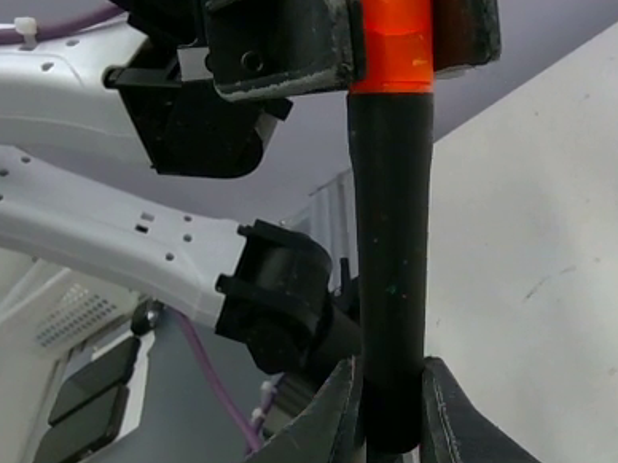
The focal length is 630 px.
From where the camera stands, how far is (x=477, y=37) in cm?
10.6

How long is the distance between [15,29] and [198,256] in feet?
0.542

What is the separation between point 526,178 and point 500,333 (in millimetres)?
159

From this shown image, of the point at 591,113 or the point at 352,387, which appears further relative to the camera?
the point at 591,113

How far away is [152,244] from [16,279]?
27.62 inches

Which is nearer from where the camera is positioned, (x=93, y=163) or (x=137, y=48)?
(x=137, y=48)

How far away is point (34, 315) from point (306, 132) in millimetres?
476

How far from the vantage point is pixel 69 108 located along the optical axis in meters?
0.321

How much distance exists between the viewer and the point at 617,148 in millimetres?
481

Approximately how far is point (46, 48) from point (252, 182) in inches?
17.27

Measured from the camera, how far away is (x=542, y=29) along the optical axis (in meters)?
0.636

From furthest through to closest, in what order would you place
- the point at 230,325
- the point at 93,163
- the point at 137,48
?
the point at 93,163, the point at 230,325, the point at 137,48

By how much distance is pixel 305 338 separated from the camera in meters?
0.434

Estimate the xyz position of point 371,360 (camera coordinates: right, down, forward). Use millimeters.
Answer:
(12, 25, 121)

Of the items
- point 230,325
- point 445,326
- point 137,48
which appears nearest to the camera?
point 137,48

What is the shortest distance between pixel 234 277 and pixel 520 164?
286mm

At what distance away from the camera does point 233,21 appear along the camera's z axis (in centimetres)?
16.2

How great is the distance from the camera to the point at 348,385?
0.373 ft

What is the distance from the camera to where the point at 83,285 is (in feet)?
2.872

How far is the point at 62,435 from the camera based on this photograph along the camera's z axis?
0.780 meters

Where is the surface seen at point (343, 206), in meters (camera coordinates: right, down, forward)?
(0.039, -0.028, 0.706)

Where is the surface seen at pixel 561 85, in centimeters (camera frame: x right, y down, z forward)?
(24.3, -14.2, 58.5)
